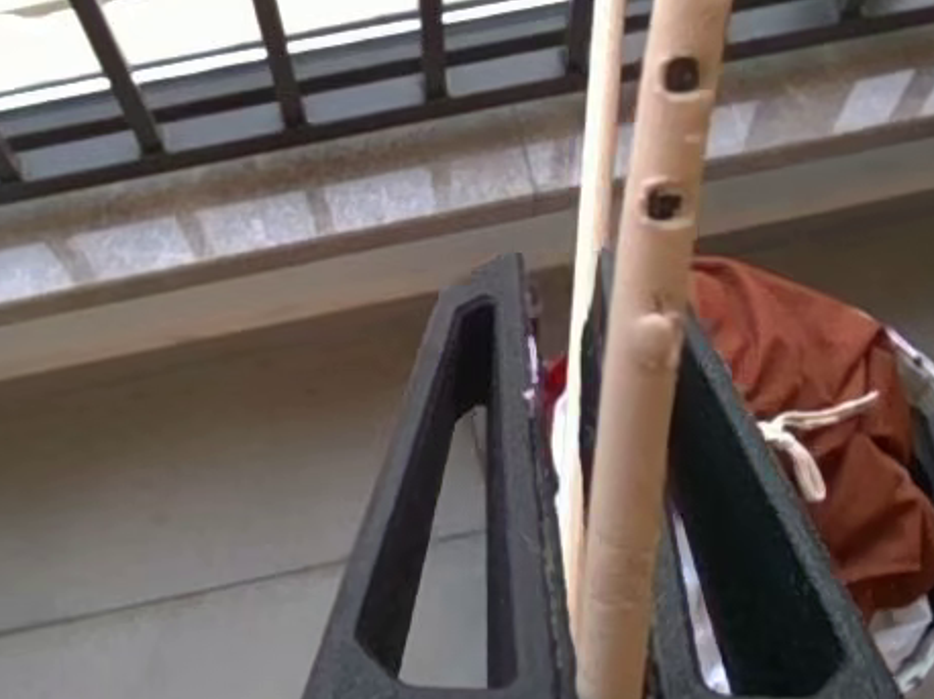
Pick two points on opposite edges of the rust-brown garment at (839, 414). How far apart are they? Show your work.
Physical size ≈ 26.8 cm
Endpoints: (764, 272), (932, 588)
Size in the image = √((932 - 764)² + (588 - 272)²) = 358 px
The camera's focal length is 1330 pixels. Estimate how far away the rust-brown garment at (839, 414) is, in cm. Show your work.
Distance = focal length × physical size / size in the image = 1330 × 26.8 / 358 = 99.6 cm
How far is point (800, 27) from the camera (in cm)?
119.2
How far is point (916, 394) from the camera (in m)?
1.083
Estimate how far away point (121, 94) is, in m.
1.091
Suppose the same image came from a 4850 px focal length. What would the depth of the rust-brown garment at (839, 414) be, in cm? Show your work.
Distance = focal length × physical size / size in the image = 4850 × 26.8 / 358 = 363.1 cm
